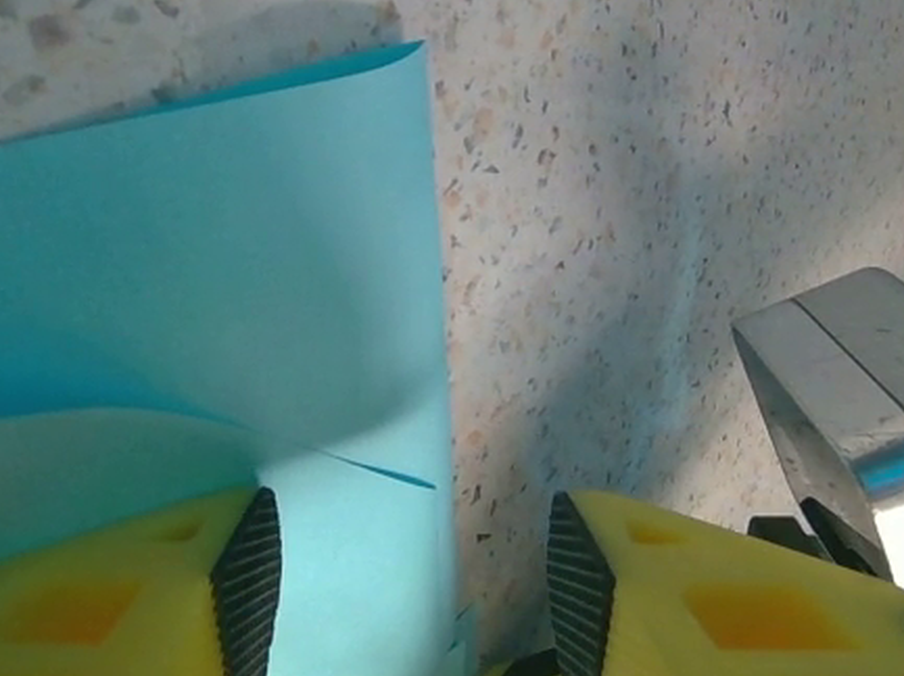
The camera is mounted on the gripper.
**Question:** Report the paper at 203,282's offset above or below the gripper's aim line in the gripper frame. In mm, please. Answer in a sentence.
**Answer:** From the hand camera's perspective, the paper at 203,282 is offset from the gripper centerline by 30mm up.

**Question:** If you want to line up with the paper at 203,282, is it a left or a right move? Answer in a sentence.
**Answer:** Relative to the end effector, the paper at 203,282 falls on the left.

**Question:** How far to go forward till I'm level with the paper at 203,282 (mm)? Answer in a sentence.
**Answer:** Depth-wise, along the approach, the paper at 203,282 lies in front of the fingers by 5mm.

